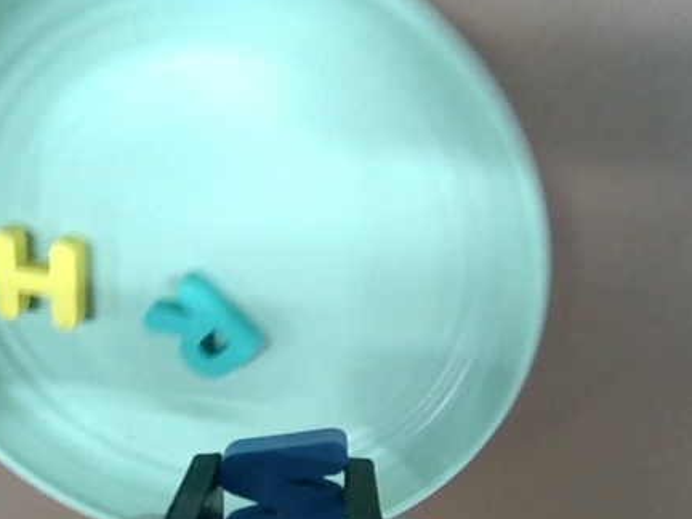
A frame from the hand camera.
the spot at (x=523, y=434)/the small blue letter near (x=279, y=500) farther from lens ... the spot at (x=523, y=434)
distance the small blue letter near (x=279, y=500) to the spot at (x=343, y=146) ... 10 cm
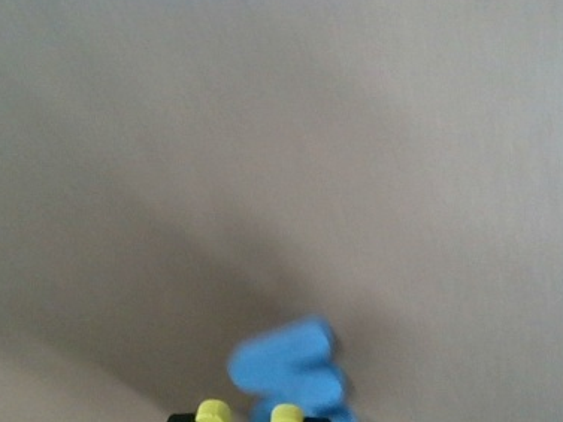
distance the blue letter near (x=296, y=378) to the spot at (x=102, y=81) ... 10 cm
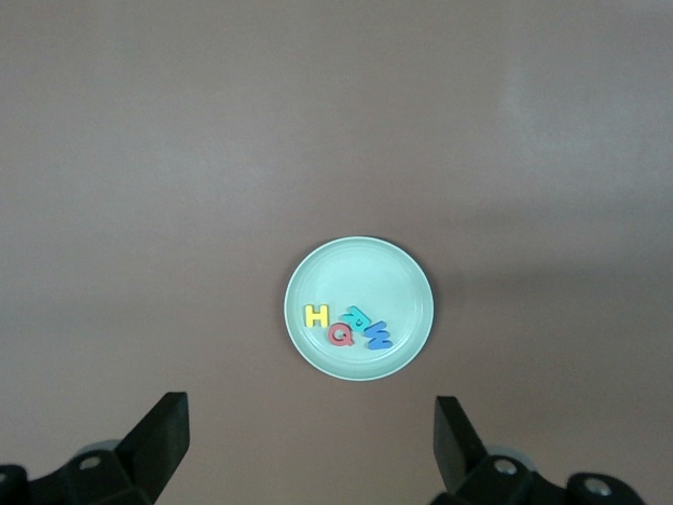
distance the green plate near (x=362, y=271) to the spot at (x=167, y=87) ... 35 cm
